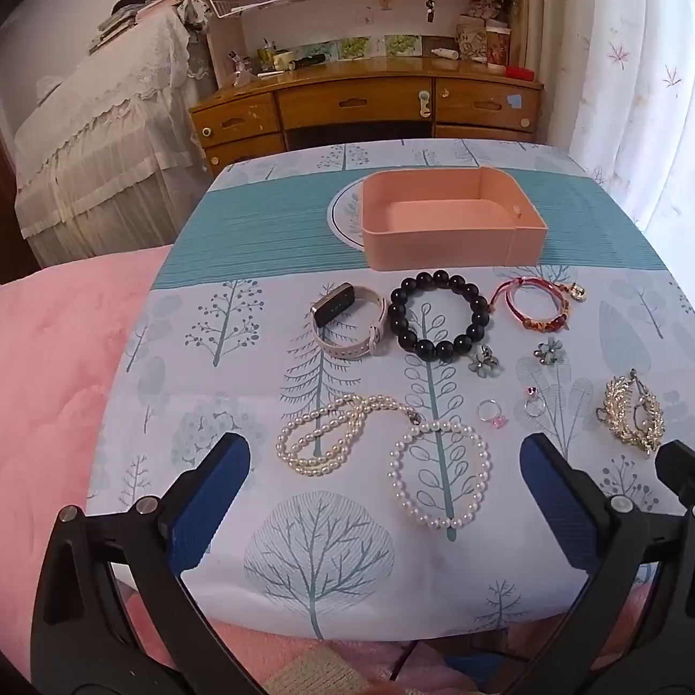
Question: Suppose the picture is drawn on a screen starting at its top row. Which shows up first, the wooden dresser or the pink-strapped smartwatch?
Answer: The wooden dresser.

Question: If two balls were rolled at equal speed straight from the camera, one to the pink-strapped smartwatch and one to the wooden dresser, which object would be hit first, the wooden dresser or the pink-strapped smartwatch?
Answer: The pink-strapped smartwatch.

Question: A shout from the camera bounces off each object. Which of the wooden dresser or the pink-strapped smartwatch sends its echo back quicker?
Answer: The pink-strapped smartwatch.

